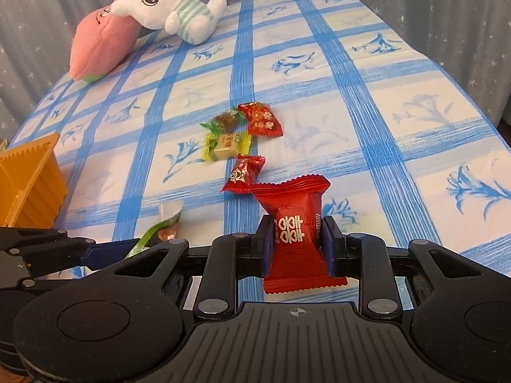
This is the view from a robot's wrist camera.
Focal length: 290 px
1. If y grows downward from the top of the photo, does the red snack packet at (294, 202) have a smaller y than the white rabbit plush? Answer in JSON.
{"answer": "no"}
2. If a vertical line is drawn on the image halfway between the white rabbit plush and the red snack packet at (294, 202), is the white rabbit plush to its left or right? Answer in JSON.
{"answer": "left"}
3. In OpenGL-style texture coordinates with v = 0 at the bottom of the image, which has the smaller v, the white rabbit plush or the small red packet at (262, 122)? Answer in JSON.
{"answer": "the small red packet"}
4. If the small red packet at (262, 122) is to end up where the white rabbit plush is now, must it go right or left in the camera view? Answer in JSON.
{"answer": "left"}
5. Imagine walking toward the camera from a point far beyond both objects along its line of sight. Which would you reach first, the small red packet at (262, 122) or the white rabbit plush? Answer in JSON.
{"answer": "the white rabbit plush"}
